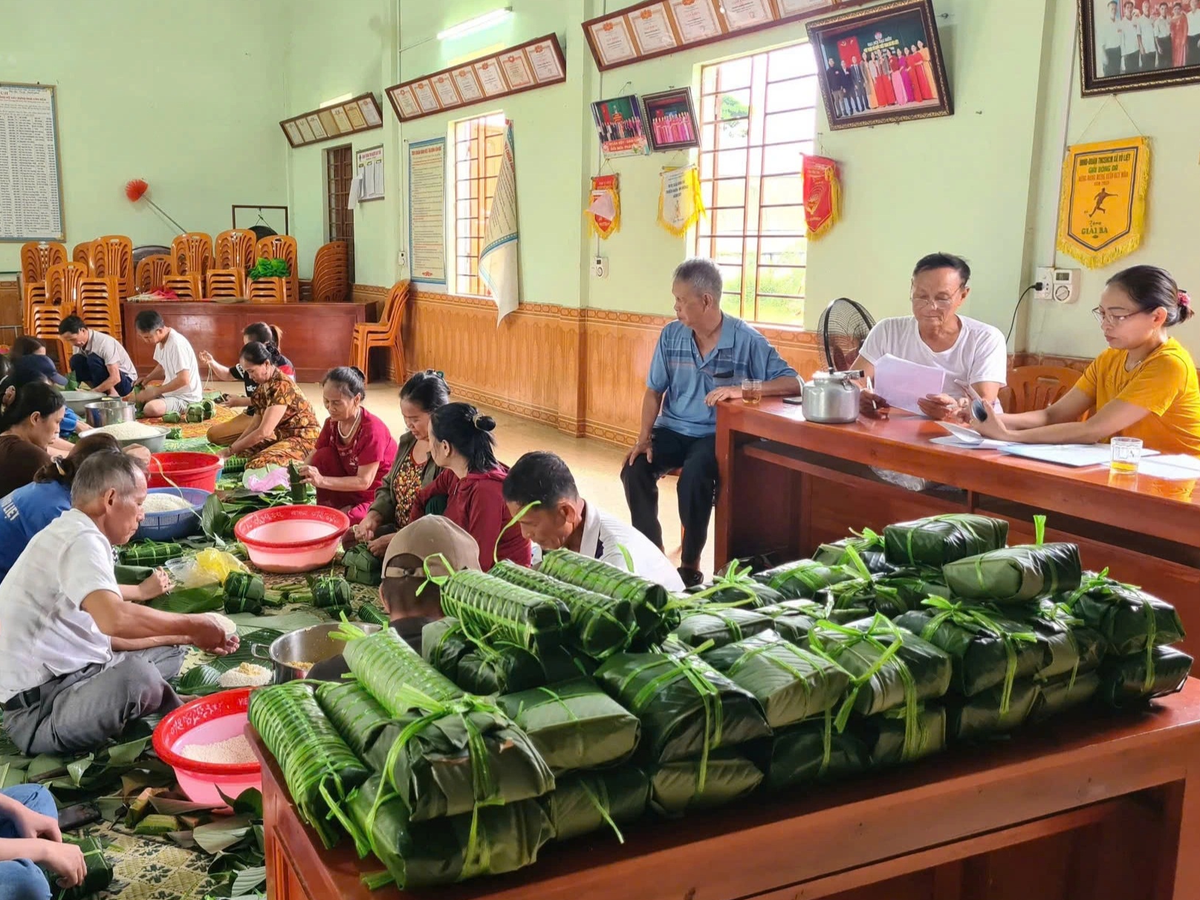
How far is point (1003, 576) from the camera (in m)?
1.590
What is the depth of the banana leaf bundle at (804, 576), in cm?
181.7
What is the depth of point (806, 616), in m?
1.605
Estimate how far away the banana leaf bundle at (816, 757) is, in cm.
139.0
